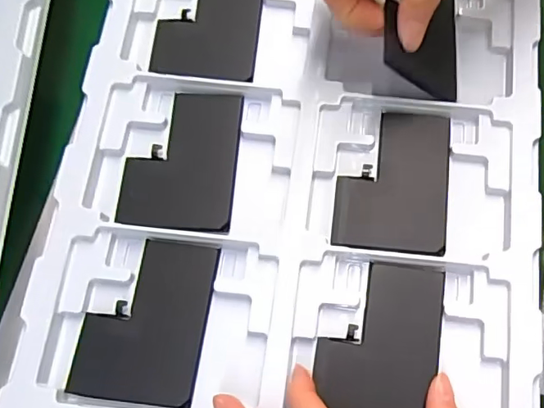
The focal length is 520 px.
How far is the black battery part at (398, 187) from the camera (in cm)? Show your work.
Opposite edges: (390, 112), (390, 251)
Physical size ≈ 8.4 cm
Size in pixels = 251 − 112 = 139 px
Depth = focal length × physical size / size in pixels = 520 × 8.4 / 139 = 31.4 cm
